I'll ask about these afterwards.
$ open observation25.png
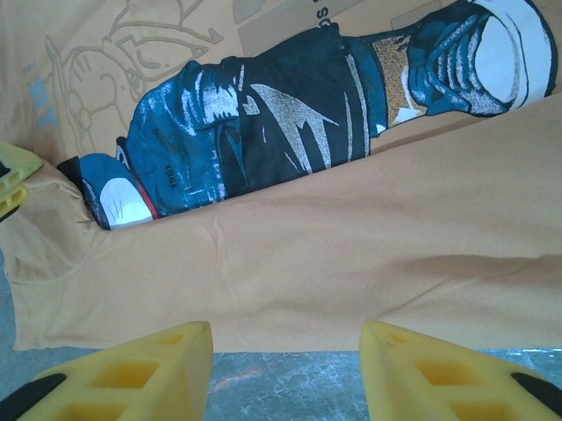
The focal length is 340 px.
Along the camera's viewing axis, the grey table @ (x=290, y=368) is 22.5 cm out.
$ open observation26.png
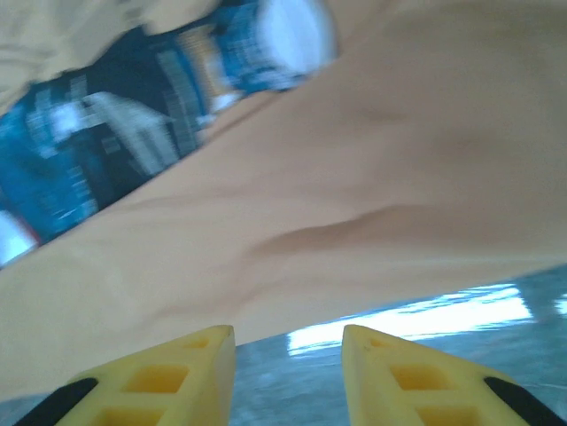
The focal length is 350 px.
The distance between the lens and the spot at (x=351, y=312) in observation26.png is 16.4 cm.
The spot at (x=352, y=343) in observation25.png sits 19.7 cm from the camera.
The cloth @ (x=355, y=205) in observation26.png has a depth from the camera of 14.9 cm.
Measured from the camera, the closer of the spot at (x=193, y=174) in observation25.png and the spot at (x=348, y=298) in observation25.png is the spot at (x=348, y=298) in observation25.png.
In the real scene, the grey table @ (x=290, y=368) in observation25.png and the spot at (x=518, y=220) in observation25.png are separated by 16.0 cm, point to point.
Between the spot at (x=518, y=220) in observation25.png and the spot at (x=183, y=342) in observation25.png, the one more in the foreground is the spot at (x=183, y=342) in observation25.png.
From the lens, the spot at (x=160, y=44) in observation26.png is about 16.6 cm away.
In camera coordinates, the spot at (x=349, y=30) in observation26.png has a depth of 13.2 cm.
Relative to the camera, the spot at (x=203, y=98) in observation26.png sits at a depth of 16.4 cm.
